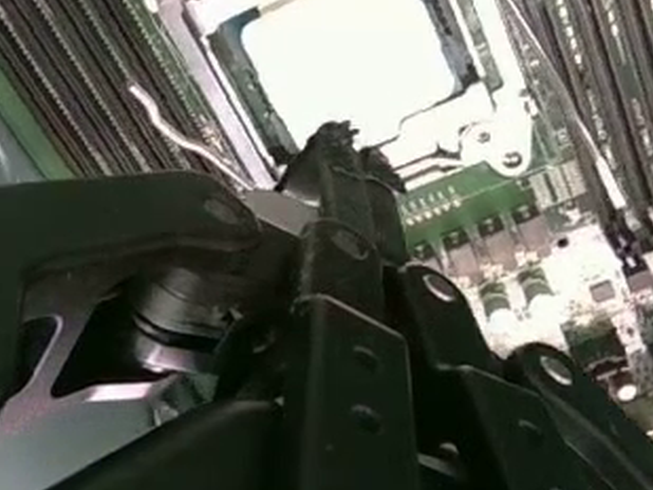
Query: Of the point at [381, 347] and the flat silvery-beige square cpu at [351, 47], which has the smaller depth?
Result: the point at [381, 347]
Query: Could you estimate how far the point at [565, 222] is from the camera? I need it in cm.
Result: roughly 23.8 cm
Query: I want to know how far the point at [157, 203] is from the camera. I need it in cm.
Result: roughly 10.3 cm
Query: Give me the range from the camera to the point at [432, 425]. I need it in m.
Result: roughly 0.103 m
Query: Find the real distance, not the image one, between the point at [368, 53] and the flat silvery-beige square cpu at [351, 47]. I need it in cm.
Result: roughly 0.4 cm
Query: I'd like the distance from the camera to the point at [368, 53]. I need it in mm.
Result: roughly 203 mm
